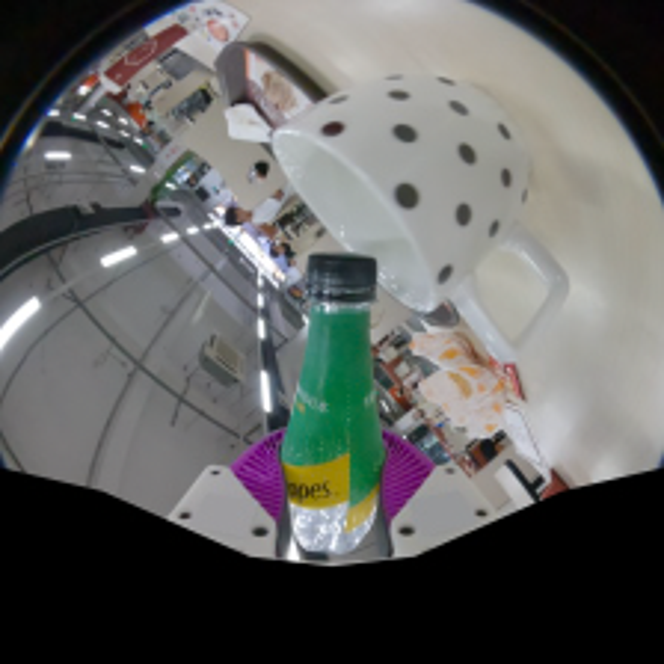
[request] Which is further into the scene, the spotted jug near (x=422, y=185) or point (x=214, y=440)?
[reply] point (x=214, y=440)
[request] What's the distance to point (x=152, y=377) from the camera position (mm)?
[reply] 3189 millimetres
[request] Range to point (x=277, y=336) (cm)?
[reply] 759.4 centimetres
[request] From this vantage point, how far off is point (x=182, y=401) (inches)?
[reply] 140.0 inches
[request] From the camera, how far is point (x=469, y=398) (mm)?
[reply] 328 millimetres
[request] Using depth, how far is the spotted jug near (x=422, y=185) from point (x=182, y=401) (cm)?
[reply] 444.0 centimetres
